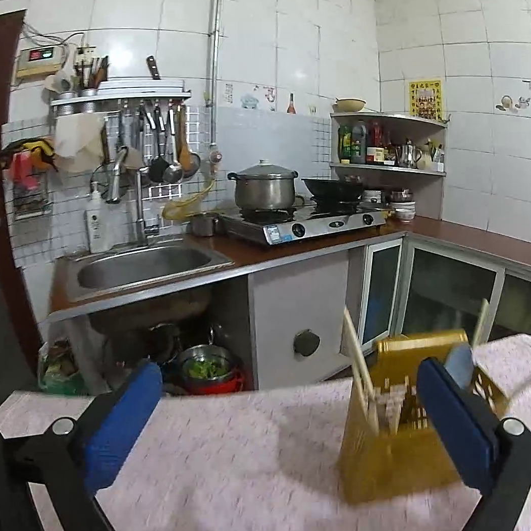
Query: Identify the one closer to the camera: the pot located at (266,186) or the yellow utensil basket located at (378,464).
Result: The yellow utensil basket is the nearer one.
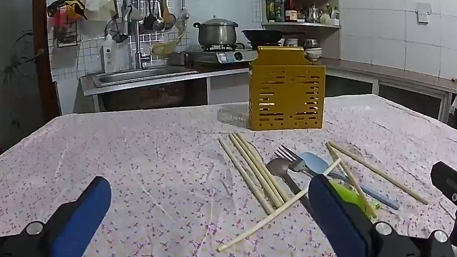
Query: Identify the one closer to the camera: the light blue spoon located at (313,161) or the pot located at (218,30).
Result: The light blue spoon is the nearer one.
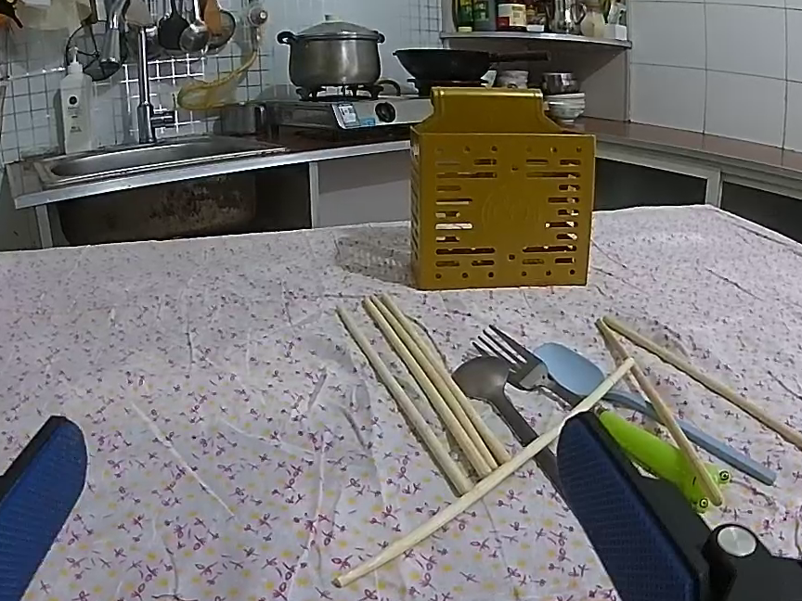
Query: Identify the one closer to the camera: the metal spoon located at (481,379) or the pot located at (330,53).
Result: The metal spoon is the nearer one.
